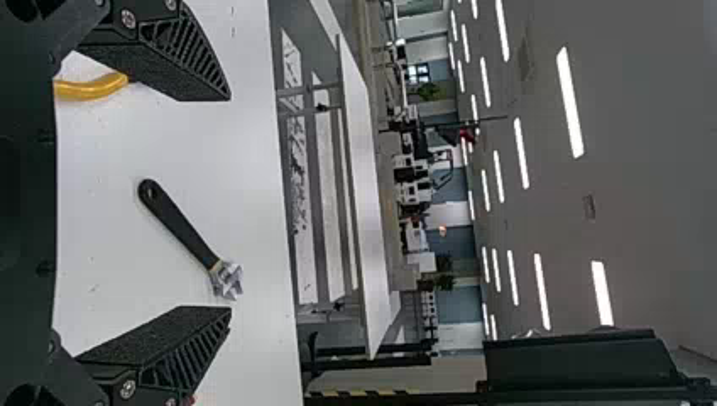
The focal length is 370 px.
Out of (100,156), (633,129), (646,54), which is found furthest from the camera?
(633,129)

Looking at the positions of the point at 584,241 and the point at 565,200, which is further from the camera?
the point at 565,200

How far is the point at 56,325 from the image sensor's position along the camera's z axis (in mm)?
252

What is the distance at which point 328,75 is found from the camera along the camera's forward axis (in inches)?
167.38

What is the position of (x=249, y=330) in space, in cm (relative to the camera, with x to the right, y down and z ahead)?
(-15.6, 17.6, 49.8)

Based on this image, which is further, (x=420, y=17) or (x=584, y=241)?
(x=420, y=17)

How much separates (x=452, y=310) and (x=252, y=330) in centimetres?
1241.6

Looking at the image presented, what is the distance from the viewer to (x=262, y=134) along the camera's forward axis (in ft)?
2.006

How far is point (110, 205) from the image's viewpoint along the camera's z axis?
30.6cm

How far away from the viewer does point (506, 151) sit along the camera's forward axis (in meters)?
7.679

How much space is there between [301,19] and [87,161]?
3.705 meters

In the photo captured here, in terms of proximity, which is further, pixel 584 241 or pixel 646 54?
pixel 584 241

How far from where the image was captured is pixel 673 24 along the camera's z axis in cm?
242.0

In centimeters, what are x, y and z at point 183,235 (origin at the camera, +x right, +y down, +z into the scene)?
(-18.6, 3.6, 37.7)

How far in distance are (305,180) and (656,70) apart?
274.0cm

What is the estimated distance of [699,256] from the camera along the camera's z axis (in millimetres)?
2402

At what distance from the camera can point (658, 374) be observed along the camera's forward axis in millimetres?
1452

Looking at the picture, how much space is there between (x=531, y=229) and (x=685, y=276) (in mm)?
4012

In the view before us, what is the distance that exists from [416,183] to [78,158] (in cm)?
982.6

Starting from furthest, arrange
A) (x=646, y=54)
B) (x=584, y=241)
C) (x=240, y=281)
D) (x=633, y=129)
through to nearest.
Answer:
1. (x=584, y=241)
2. (x=633, y=129)
3. (x=646, y=54)
4. (x=240, y=281)

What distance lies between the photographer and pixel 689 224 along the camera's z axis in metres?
2.455

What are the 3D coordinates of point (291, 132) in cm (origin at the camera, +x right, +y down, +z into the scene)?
(-56.6, -53.6, 287.1)

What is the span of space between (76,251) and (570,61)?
4.837 meters
